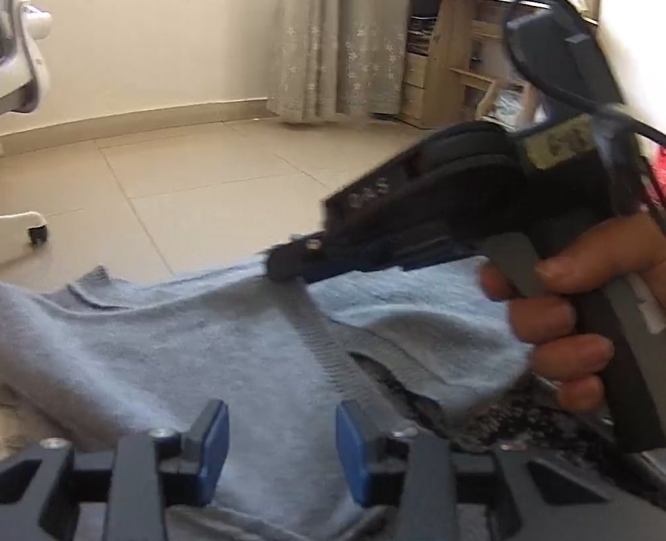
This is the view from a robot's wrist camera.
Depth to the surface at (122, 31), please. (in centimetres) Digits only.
174.3
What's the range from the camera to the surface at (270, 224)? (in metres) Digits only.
1.309
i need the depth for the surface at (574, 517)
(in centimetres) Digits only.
6.5
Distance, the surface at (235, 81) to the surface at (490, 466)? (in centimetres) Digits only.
226.5
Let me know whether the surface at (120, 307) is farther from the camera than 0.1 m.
yes
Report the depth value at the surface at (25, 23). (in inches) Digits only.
30.3
